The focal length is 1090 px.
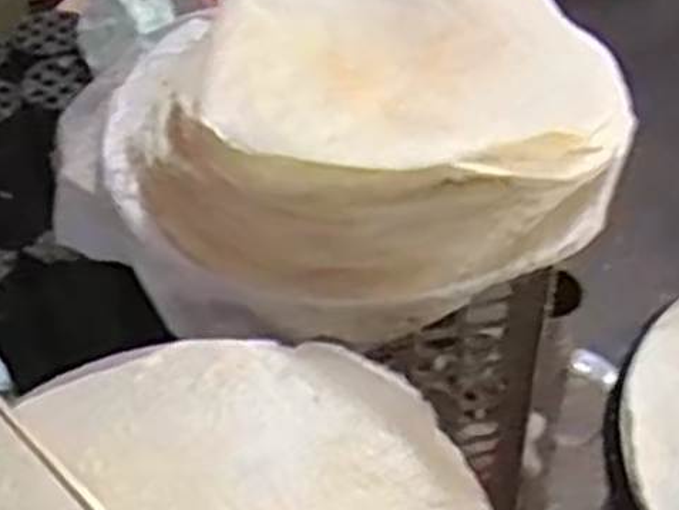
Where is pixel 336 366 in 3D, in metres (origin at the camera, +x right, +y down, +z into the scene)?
(-0.002, 0.079, 0.770)

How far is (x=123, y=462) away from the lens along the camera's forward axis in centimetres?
71.2

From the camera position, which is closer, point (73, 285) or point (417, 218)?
point (417, 218)

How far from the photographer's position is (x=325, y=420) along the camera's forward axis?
0.734m

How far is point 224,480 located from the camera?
69.8 cm

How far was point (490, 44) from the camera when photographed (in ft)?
3.278

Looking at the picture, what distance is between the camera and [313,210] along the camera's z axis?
82.0cm

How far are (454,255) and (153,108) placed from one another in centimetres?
33.5

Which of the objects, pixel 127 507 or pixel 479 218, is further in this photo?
pixel 479 218

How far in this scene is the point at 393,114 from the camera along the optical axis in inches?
35.15

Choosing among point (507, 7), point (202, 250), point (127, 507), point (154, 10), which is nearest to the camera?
point (127, 507)

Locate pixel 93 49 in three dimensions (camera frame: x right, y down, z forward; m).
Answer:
(-0.286, -0.239, 1.271)

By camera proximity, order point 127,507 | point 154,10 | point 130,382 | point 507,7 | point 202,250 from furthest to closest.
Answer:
1. point 154,10
2. point 507,7
3. point 202,250
4. point 130,382
5. point 127,507

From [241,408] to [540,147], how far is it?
0.302 metres

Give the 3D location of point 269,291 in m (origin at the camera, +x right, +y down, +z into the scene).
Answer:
(-0.056, 0.029, 0.880)

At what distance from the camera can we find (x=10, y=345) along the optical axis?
1377 mm

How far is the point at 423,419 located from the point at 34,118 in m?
0.701

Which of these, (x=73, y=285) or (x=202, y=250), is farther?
(x=73, y=285)

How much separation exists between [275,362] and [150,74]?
423mm

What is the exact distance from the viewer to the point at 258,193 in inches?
32.79

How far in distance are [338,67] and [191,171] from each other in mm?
164

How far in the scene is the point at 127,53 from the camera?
1.180 meters

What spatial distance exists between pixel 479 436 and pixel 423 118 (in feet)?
1.272
